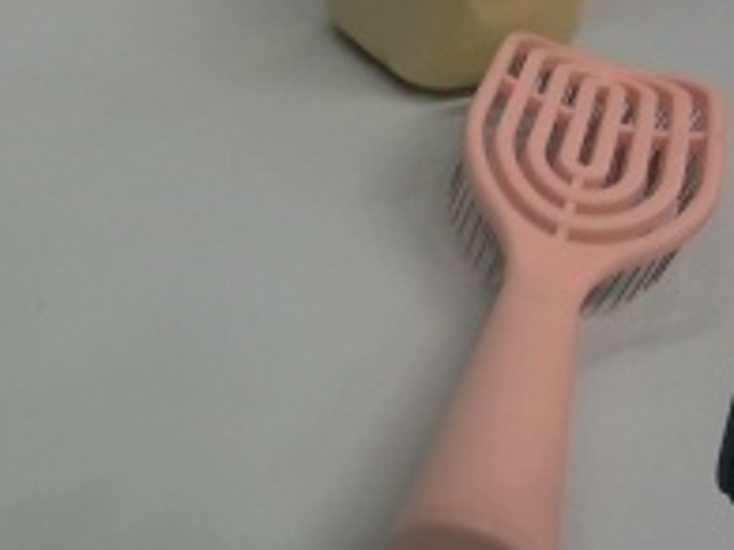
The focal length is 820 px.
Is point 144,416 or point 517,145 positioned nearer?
point 144,416

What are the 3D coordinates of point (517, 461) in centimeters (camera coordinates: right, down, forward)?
(2.8, 3.6, 16.2)

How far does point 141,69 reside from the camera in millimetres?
311

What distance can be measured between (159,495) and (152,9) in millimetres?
245

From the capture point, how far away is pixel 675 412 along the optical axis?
22.4 centimetres

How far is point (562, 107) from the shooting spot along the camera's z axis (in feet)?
0.87

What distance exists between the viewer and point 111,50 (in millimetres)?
320

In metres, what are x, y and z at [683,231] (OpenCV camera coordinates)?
(0.082, -0.011, 0.231)

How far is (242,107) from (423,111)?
68mm

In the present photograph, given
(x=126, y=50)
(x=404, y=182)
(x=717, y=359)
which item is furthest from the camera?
(x=126, y=50)

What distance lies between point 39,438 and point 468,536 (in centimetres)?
10.2

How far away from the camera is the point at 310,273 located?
0.787ft

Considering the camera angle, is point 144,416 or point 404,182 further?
point 404,182

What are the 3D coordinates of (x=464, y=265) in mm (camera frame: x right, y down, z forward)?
(28, -3, 254)

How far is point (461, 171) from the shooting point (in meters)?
0.25

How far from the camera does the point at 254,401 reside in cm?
20.3

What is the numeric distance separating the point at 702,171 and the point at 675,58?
15.0cm

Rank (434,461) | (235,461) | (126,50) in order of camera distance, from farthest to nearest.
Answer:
(126,50) > (235,461) > (434,461)

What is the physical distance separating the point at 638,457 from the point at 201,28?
0.24m

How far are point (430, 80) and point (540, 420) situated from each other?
17.7 cm

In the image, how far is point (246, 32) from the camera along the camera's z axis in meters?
0.35

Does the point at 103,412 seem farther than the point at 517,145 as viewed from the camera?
No

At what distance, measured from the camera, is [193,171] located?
0.27 meters
